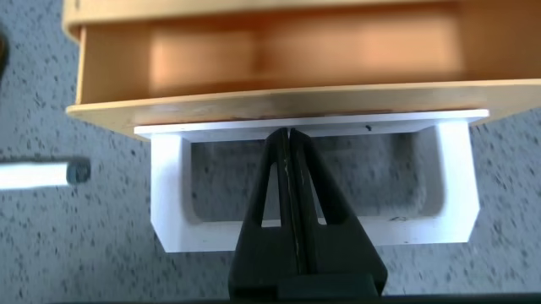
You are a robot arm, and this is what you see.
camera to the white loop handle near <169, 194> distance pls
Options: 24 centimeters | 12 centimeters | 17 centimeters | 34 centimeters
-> 12 centimeters
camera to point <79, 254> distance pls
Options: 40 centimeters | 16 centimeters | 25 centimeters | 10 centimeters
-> 16 centimeters
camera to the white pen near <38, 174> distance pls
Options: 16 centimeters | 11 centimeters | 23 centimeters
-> 16 centimeters
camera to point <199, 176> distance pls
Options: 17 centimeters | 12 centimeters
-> 17 centimeters
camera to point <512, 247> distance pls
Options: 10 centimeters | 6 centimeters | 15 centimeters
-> 15 centimeters
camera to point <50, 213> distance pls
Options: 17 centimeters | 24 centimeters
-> 17 centimeters
